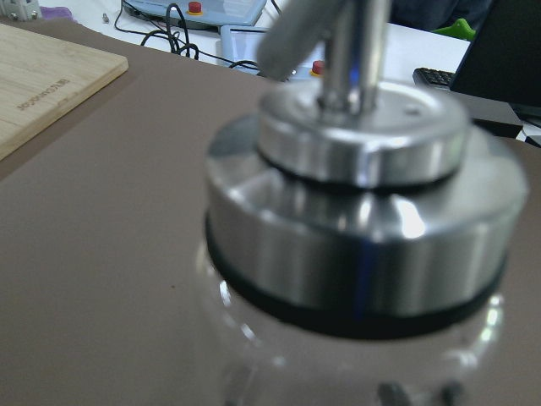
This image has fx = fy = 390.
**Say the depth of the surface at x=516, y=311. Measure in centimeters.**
roughly 30.3 centimeters

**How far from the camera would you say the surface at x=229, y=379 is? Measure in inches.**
roughly 9.4 inches

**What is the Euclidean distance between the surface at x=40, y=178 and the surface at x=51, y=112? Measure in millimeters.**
roughly 86 millimeters

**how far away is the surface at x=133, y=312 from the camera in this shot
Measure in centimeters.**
roughly 26.4 centimeters

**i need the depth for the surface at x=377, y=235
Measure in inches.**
roughly 9.8 inches

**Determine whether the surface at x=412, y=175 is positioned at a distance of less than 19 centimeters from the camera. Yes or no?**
no

